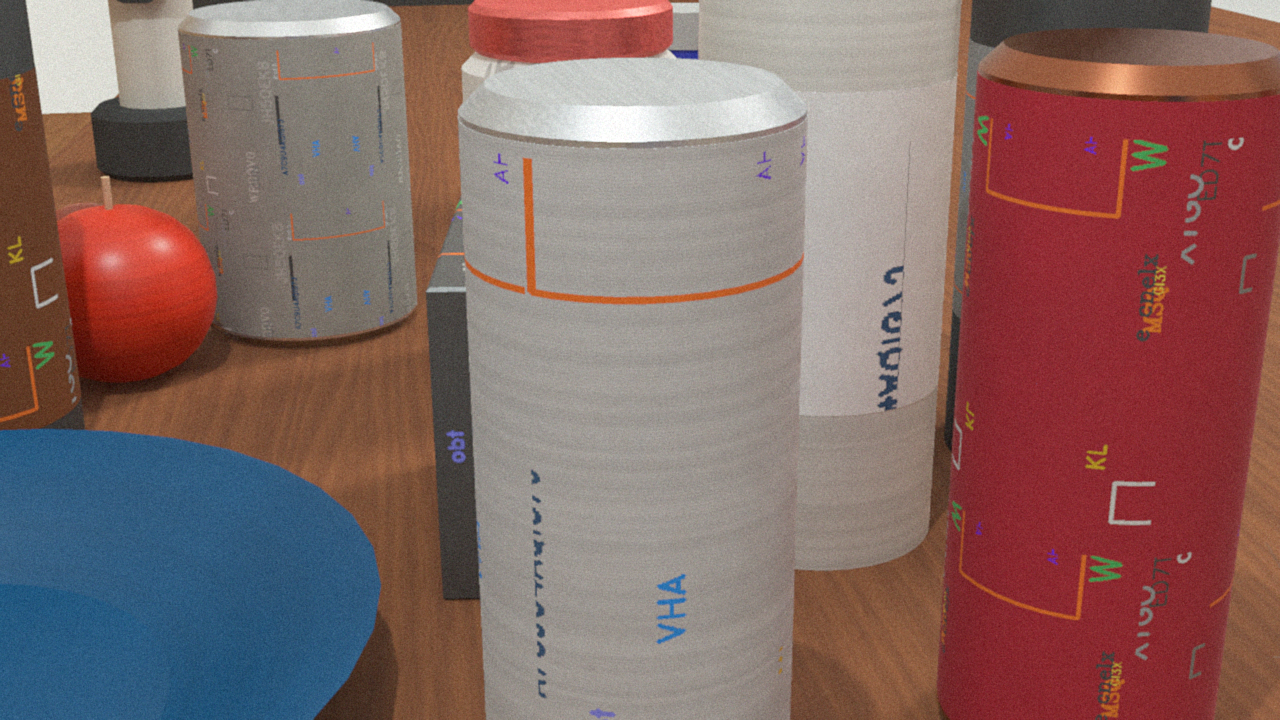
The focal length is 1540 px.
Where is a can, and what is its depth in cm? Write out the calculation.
Position in the image: (1107, 371)
Edge pixels: (957, 368), (1259, 388)
Apparent size = sqrt((1259 - 957)^2 + (388 - 368)^2) = 303 px
Actual size ≈ 5.1 cm
Depth = focal length * actual size / apparent size = 1540 * 5.1 / 303 = 25.9 cm
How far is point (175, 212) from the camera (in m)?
0.71
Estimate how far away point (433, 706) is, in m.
0.32
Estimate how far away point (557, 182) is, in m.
0.21
